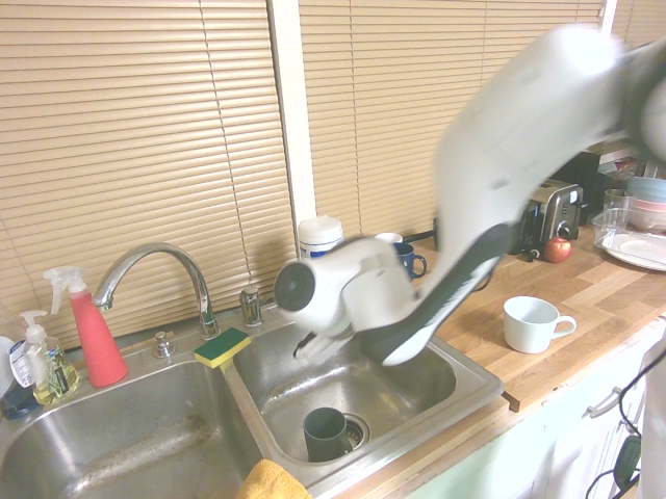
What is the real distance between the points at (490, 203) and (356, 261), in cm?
20.0
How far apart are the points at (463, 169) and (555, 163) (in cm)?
8.3
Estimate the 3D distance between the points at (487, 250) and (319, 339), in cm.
35.5
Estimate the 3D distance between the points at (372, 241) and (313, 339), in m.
0.218
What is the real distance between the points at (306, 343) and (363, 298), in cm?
19.0
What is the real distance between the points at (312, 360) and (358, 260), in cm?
24.2
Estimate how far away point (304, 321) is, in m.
0.557
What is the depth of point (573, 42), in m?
0.343
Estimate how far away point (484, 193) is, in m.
0.408
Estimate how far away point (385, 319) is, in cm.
51.1
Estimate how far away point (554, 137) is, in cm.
36.9
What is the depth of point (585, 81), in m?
0.342
